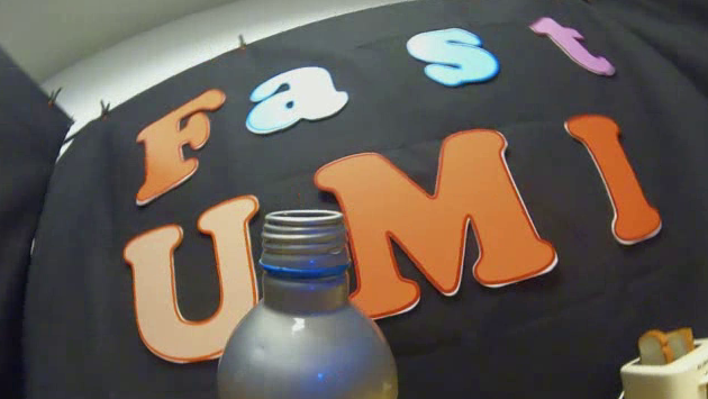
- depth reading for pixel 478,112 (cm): 70.6
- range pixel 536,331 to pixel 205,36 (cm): 196.9
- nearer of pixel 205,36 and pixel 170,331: pixel 170,331
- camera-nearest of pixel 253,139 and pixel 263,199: pixel 263,199
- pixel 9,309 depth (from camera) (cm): 47.8
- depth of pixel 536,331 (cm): 48.1
